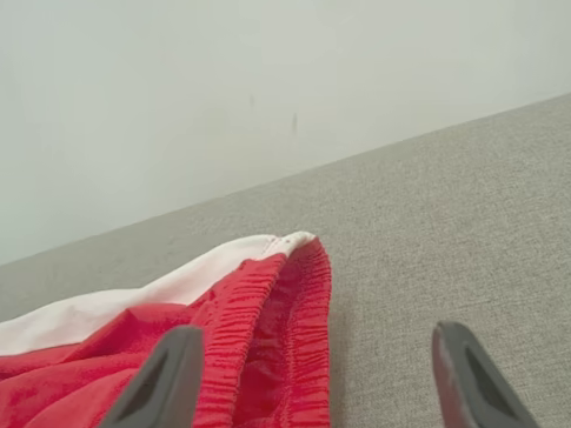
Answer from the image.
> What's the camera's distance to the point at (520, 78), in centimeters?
approximately 59 cm
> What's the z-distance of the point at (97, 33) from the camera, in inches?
approximately 25 in
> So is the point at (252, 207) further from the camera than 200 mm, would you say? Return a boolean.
true
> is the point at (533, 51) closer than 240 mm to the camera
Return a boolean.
false
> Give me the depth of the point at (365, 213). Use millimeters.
approximately 352 mm
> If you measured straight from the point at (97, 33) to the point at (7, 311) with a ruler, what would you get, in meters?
approximately 0.33 m
